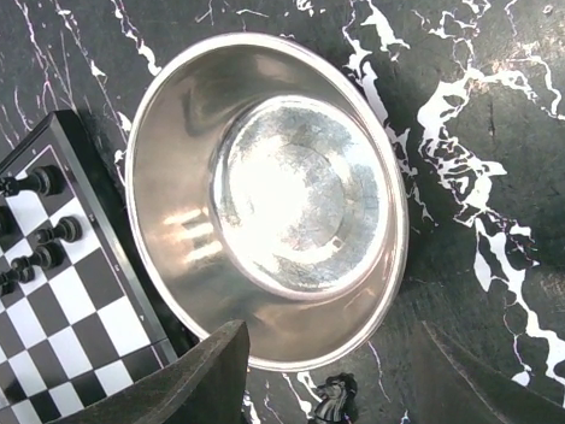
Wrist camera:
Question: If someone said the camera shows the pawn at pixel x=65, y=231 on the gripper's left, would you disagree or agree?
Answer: agree

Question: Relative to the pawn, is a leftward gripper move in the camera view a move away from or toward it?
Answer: toward

